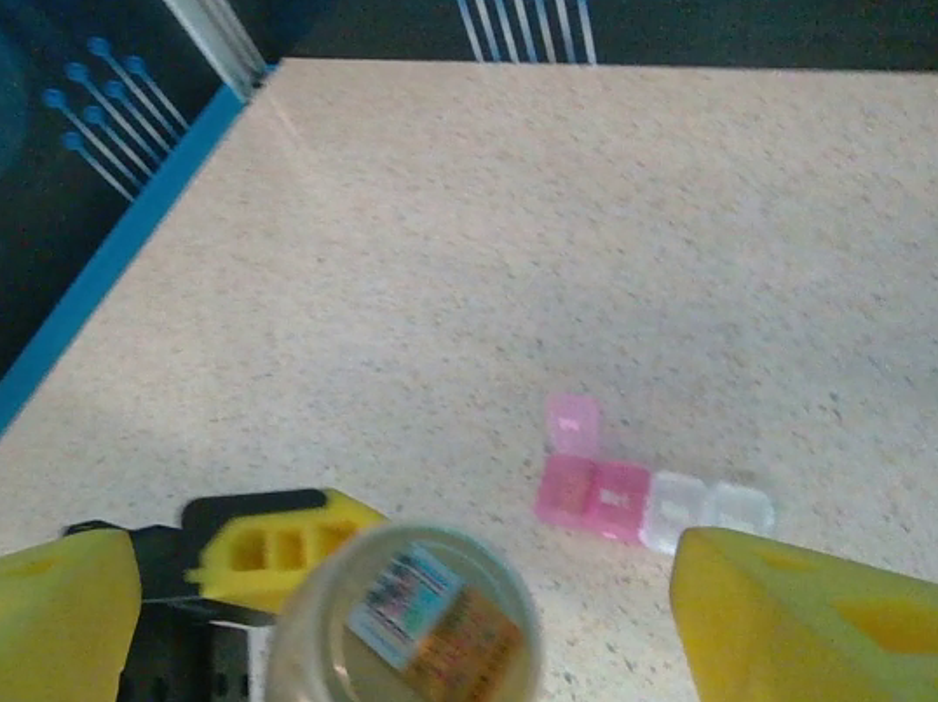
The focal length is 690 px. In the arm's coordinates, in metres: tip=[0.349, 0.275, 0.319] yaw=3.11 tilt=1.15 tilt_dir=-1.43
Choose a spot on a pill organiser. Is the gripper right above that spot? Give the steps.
Pill organiser: at (644, 488)
Where the gripper would land: (460, 610)
Gap right in the picture: about 0.029 m
Gap up in the picture: about 0.115 m
Picture right, in the arm's axes = (cos(yaw), sin(yaw)) = (cos(3.11), sin(3.11)) = (-1.000, 0.032)
Picture up, in the arm's axes = (-sin(yaw), cos(yaw)) = (-0.032, -1.000)
Move = gap right * picture right + gap up * picture up = 0.029 * (-1.000, 0.032) + 0.115 * (-0.032, -1.000) = (-0.033, -0.114) m
Target = tip + move = (0.349, 0.275) + (-0.033, -0.114) = (0.316, 0.161) m
Distance to move = sqrt((-0.033)^2 + (-0.114)^2) = 0.119 m
Lined up (within 0.02 m)? 0.119 >= 0.02, so no
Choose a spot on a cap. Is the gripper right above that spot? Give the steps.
Cap: at (403, 621)
Where the gripper would land: (460, 610)
Gap right in the picture: about -0.008 m
Gap up in the picture: about -0.001 m
Picture right, in the arm's axes = (cos(yaw), sin(yaw)) = (cos(3.11), sin(3.11)) = (-1.000, 0.032)
Picture up, in the arm's axes = (-sin(yaw), cos(yaw)) = (-0.032, -1.000)
Move = gap right * picture right + gap up * picture up = -0.008 * (-1.000, 0.032) + (-0.001) * (-0.032, -1.000) = (0.008, 0.001) m
Target = tip + move = (0.349, 0.275) + (0.008, 0.001) = (0.357, 0.276) m
Distance to move = sqrt(0.008^2 + 0.001^2) = 0.008 m
Lined up (within 0.02 m)? 0.008 < 0.02, so yes
